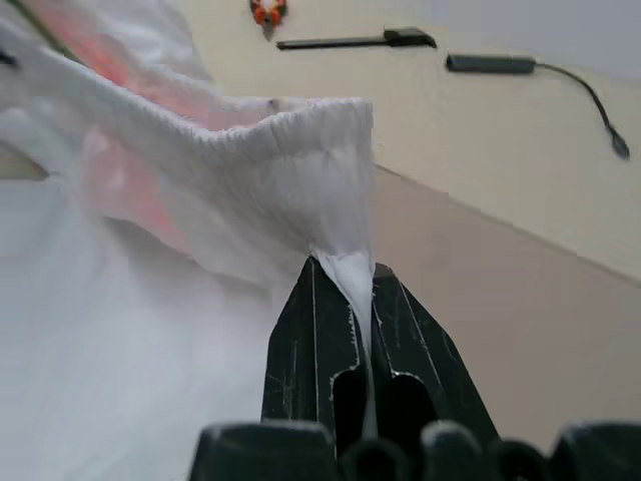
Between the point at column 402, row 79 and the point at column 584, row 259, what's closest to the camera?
That would be the point at column 584, row 259.
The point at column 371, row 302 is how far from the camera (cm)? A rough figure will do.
It's roughly 7 cm from the lens.
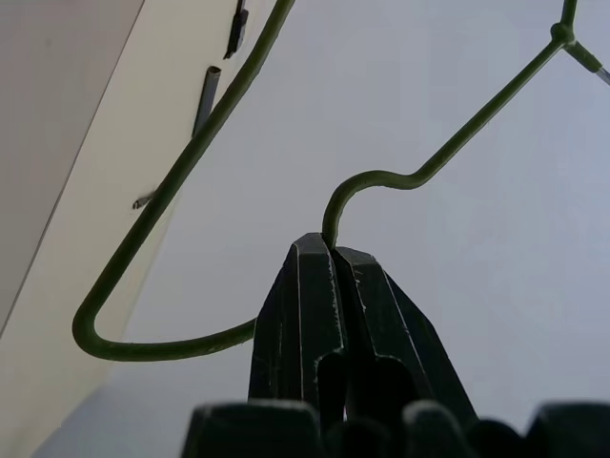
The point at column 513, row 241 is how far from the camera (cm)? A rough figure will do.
It's roughly 65 cm from the lens.
